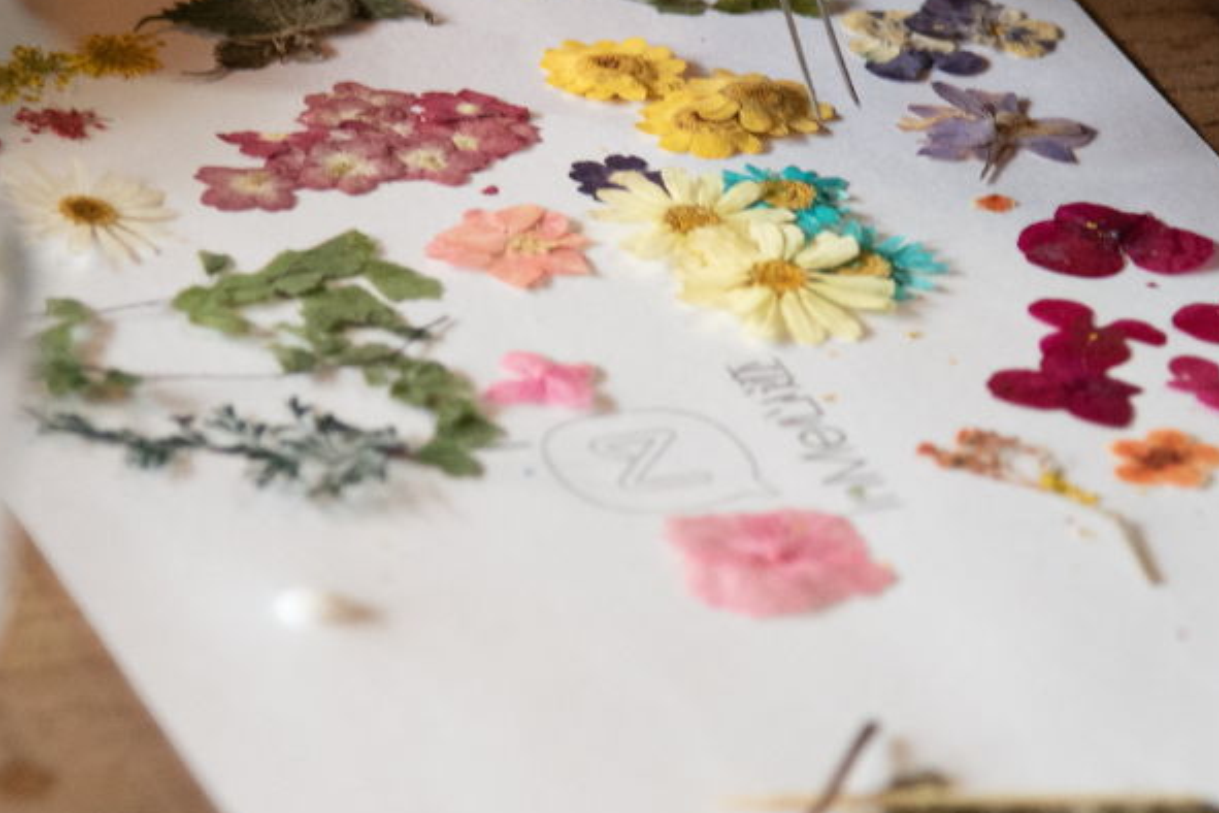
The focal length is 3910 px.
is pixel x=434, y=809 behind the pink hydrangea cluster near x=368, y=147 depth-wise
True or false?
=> False
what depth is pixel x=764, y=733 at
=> 48.9cm
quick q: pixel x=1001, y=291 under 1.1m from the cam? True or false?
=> True
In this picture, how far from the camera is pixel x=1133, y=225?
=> 58.8cm
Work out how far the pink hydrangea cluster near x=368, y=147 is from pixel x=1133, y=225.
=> 11.7cm
